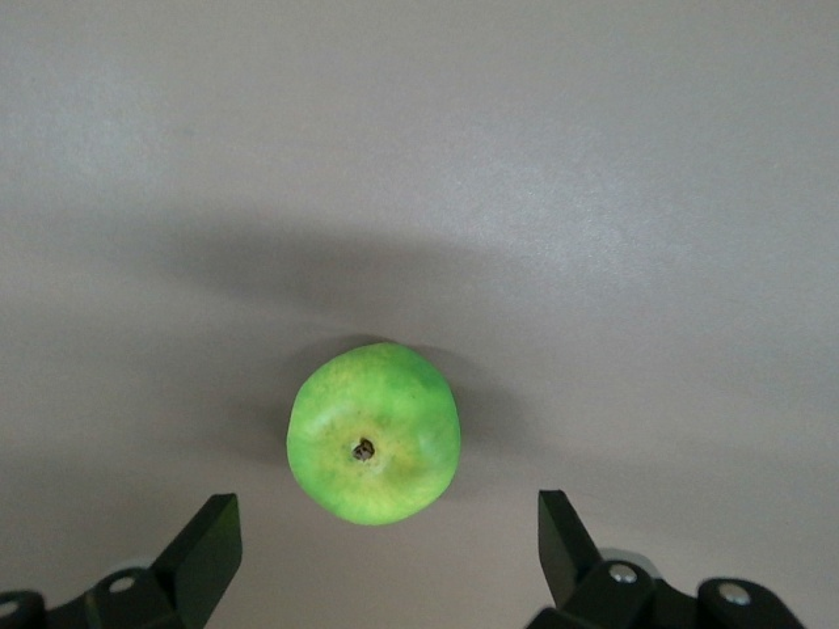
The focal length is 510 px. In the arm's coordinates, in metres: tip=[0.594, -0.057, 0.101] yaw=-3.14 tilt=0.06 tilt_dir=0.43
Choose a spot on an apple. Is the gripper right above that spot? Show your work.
Apple: pixel (374, 426)
Where the gripper would land: (398, 458)
Offset right in the picture ≈ -0.010 m
Offset up in the picture ≈ 0.013 m
Picture right, in the arm's axes = (cos(yaw), sin(yaw)) = (cos(-3.14), sin(-3.14)) = (-1.000, -0.002)
Picture up, in the arm's axes = (-sin(yaw), cos(yaw)) = (0.002, -1.000)
Move = offset right · picture right + offset up · picture up = -0.010 · (-1.000, -0.002) + 0.013 · (0.002, -1.000) = (0.010, -0.013) m
Goal = tip + move = (0.594, -0.057) + (0.010, -0.013) = (0.604, -0.070) m
Distance to move = √(0.010² + (-0.013)²) = 0.016 m
Lined up (within 0.02 m)? 0.016 < 0.02, so yes
